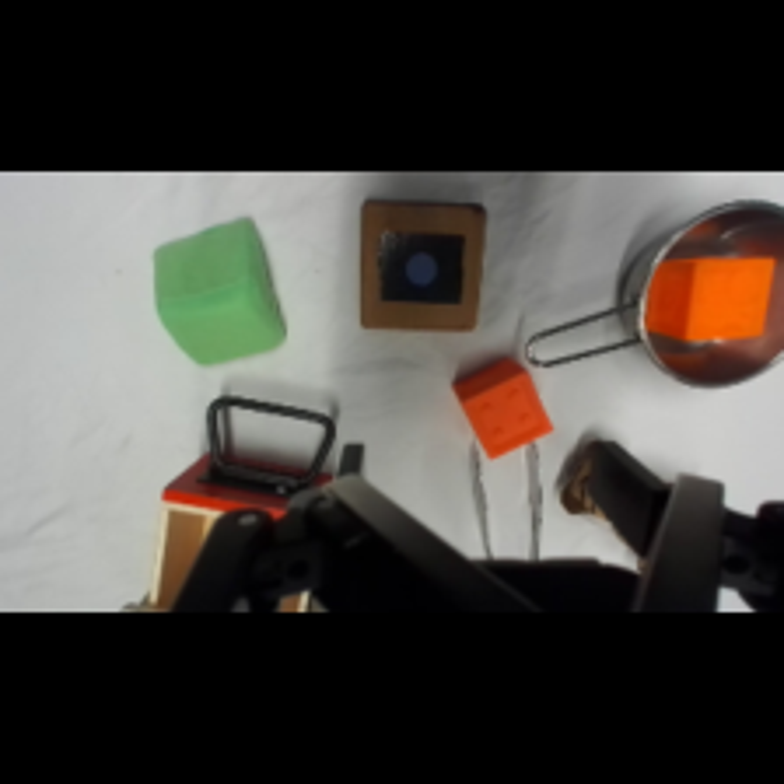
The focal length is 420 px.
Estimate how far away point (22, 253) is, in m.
0.340
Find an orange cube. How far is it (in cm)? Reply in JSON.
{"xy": [502, 404], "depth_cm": 33.3}
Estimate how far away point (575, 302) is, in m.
0.364
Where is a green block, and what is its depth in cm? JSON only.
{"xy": [215, 299], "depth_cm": 30.9}
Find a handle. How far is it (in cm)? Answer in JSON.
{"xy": [617, 313], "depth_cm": 34.7}
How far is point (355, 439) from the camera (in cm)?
39.0
